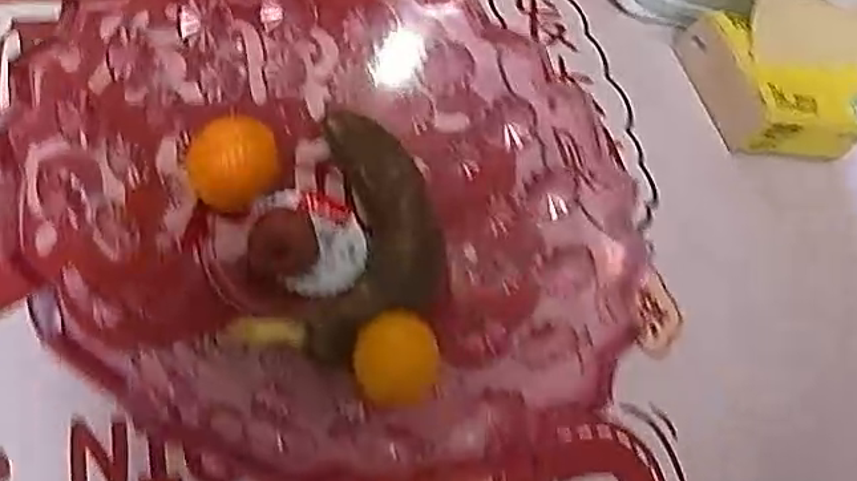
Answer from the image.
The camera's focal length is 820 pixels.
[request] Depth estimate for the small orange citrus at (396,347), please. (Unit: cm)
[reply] Its depth is about 30.5 cm.
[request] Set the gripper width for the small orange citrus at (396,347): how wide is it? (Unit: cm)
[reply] Close to 3.2 cm.
